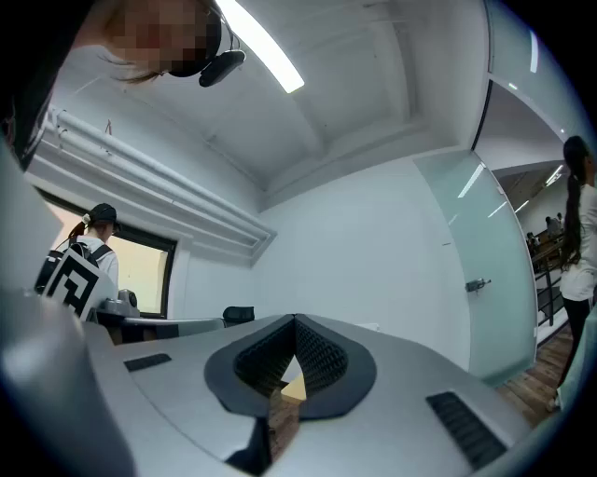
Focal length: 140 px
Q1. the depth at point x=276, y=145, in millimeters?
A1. 1932 millimeters

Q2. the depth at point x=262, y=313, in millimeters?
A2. 1686 millimeters

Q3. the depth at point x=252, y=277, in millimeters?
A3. 1941 millimeters

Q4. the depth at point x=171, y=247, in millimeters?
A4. 1231 millimeters

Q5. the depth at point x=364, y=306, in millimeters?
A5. 1162 millimeters

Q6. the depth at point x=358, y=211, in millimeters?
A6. 1425 millimeters

